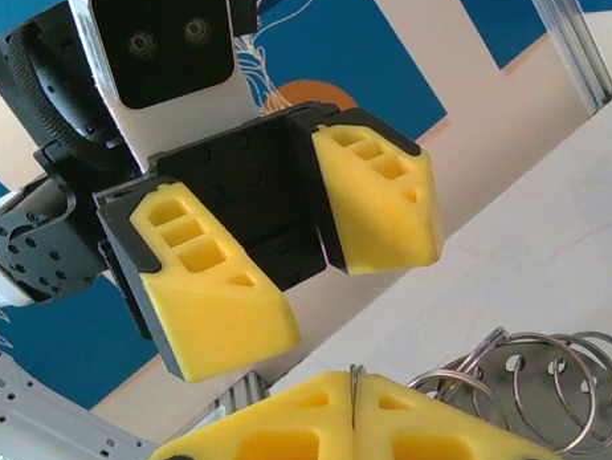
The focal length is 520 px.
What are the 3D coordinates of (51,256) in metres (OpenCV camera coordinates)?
(-0.131, 0.014, 0.281)

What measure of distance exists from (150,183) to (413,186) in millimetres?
85

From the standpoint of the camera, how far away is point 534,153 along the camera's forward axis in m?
0.834

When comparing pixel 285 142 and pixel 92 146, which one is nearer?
pixel 285 142

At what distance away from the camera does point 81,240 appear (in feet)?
0.886

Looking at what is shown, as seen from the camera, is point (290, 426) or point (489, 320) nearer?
point (290, 426)

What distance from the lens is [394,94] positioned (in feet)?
2.481

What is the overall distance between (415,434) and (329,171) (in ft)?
0.401

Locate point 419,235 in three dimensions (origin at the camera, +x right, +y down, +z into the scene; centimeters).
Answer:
(3.3, 0.2, 14.9)

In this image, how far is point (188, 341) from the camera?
5.25 inches

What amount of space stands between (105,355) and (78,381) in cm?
5.5

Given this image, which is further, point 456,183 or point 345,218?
point 456,183

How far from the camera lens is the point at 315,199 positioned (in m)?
0.203

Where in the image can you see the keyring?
[566,393]

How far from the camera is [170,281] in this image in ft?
0.426

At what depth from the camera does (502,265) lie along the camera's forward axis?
64.8 cm

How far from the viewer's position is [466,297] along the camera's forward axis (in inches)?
25.56

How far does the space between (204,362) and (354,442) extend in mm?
75
